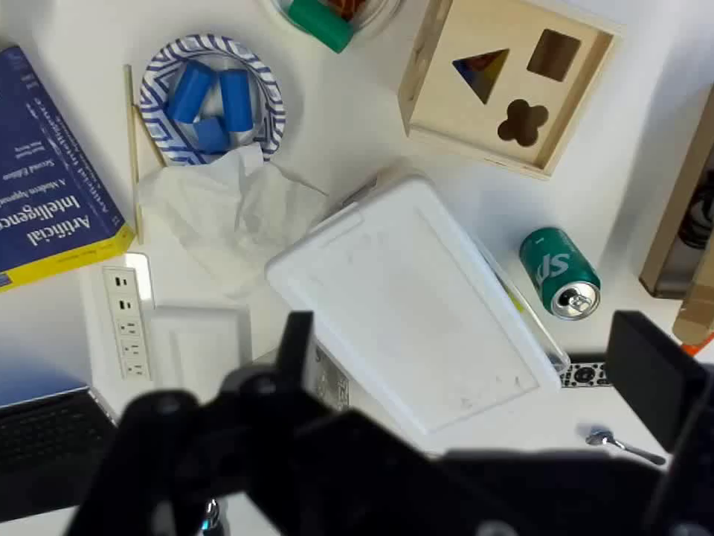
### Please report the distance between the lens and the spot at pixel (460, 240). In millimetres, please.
521 millimetres

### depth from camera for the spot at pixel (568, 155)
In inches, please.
25.0 inches

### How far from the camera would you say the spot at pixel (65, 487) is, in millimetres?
920 millimetres

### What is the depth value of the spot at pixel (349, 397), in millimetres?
827 millimetres

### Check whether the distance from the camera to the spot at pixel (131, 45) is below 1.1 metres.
yes

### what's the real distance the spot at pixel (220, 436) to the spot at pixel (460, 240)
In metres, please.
0.434 metres

